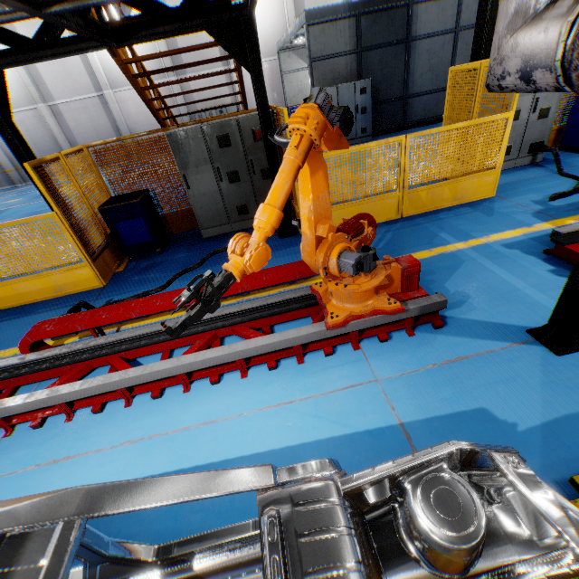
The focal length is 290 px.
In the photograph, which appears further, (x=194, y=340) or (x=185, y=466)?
(x=194, y=340)

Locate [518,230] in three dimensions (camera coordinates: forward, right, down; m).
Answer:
(4.72, 3.74, -0.97)

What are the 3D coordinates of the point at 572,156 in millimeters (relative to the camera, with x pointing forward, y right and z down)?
(6992, 6828, -3223)

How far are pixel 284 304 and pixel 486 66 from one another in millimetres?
5977

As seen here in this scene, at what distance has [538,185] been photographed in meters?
5.95

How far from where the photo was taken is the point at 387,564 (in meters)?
1.24

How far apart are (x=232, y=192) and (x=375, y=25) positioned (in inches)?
400

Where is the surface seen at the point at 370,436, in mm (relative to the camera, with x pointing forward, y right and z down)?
(2477, 693, 1258)

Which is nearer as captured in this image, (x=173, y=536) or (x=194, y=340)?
(x=173, y=536)

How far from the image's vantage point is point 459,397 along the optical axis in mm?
2621

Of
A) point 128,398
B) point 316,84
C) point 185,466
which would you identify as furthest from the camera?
point 316,84

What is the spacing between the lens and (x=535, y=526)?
1.30m

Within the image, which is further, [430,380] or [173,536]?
[430,380]

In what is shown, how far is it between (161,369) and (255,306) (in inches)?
49.5

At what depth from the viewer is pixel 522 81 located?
1.79 meters

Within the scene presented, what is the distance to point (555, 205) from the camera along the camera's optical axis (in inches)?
203

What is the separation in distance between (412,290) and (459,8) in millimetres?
14082

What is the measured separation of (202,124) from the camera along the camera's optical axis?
5559mm

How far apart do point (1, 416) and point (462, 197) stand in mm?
7751

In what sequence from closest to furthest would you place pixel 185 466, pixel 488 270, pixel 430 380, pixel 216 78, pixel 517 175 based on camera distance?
pixel 185 466 → pixel 430 380 → pixel 488 270 → pixel 517 175 → pixel 216 78

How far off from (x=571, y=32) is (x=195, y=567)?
343cm

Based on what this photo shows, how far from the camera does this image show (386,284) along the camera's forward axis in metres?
3.19

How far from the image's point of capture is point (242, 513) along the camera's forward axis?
7.15ft
